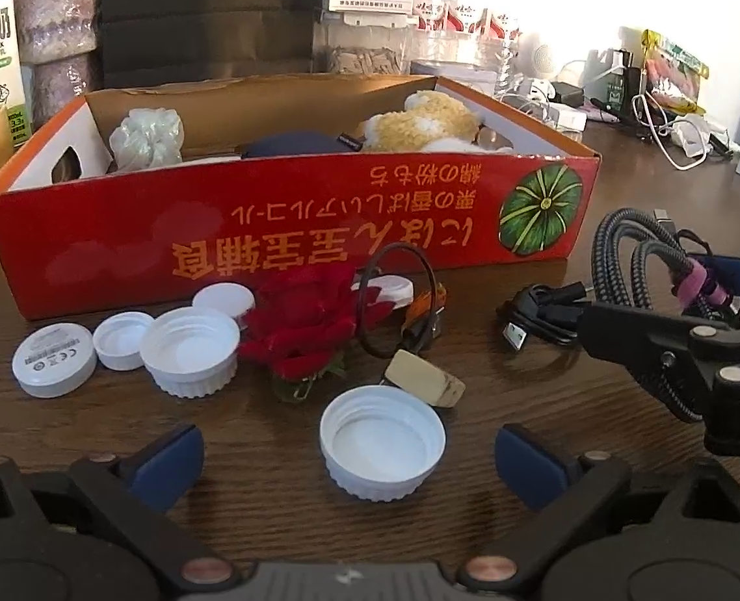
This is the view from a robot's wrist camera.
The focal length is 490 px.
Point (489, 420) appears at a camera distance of 184 millimeters.
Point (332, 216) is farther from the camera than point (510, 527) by 79 millimeters.
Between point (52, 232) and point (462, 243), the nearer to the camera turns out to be point (52, 232).
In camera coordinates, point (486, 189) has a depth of 242 millimeters.
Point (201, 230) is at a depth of 207 millimeters.
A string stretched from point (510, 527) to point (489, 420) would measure 48 millimeters.
